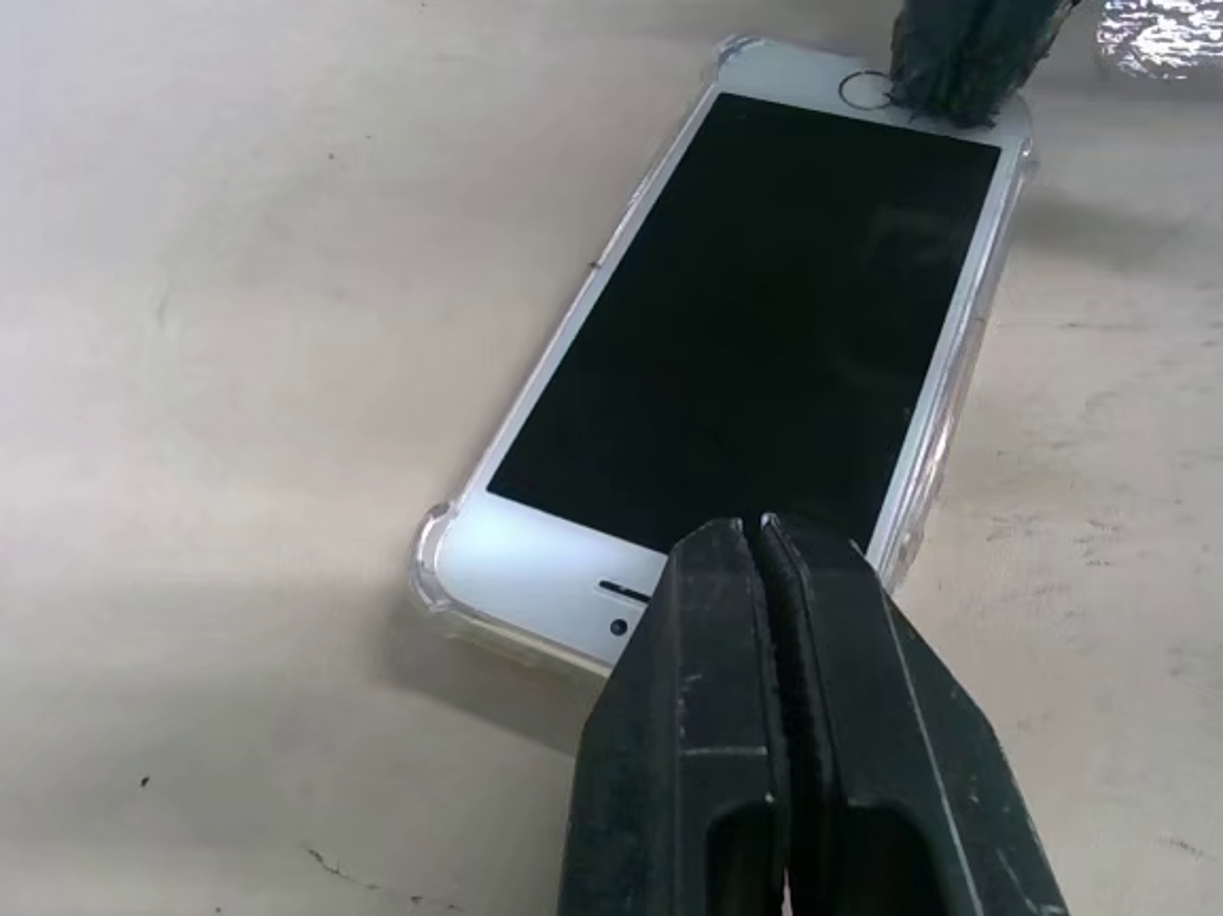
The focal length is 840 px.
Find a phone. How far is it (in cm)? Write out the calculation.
Position in the image: (766, 344)
Endpoints: (590, 272), (935, 489)
Size in pixels = sqrt((935 - 590)^2 + (489 - 272)^2) = 408 px
Physical size: about 6.4 cm
Depth = focal length * physical size / size in pixels = 840 * 6.4 / 408 = 13.2 cm
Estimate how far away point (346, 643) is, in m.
0.109
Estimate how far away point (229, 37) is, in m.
0.180
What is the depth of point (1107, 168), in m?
0.149
